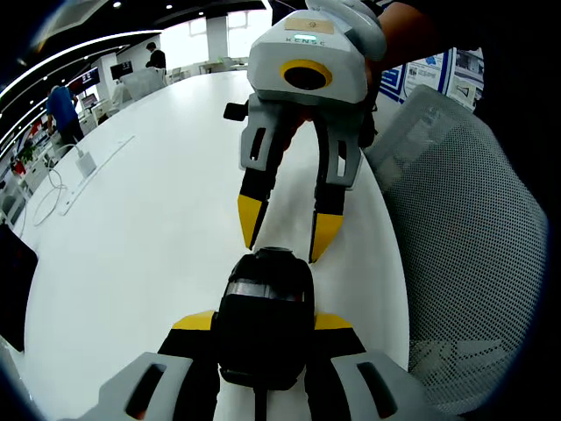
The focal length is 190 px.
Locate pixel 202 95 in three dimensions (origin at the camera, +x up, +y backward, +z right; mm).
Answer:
(519, -604, -274)

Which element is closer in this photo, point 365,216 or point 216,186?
point 365,216

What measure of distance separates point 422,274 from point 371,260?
79 mm

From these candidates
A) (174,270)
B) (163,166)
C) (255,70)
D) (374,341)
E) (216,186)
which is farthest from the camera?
(163,166)

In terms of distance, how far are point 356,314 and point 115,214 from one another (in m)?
0.331

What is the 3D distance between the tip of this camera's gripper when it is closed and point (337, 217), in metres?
0.082

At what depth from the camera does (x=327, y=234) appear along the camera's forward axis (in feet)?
0.468

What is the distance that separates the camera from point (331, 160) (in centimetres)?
12.6

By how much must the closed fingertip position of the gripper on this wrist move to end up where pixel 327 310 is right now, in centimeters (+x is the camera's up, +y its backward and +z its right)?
(-2.1, -3.2, 4.7)

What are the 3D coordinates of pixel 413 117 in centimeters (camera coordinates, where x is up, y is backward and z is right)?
(17.9, -21.1, 24.5)

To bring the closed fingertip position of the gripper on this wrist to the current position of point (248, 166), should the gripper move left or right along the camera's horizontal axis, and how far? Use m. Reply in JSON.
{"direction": "left", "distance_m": 0.020}

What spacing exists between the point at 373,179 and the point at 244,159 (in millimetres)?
229

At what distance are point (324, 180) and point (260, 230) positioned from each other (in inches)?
3.68

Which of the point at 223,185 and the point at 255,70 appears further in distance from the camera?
the point at 223,185

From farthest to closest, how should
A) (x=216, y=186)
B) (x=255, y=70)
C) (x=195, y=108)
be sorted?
(x=195, y=108) > (x=216, y=186) > (x=255, y=70)

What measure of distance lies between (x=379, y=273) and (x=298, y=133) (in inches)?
11.67

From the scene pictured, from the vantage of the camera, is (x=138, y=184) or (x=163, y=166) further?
(x=163, y=166)

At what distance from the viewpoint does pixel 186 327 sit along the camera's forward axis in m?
0.077

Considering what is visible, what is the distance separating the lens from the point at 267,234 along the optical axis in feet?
0.643

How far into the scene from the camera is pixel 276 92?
0.104m

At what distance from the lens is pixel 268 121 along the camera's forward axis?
12.4 cm

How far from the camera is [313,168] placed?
27.1 cm

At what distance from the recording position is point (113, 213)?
8.24 inches

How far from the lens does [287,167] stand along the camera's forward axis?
27.0 cm

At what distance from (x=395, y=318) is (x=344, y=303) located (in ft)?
0.202

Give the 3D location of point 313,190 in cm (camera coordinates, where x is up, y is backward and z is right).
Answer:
(4.1, -24.0, 5.7)

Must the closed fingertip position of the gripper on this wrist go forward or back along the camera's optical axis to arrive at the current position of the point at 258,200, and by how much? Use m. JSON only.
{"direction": "forward", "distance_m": 0.028}
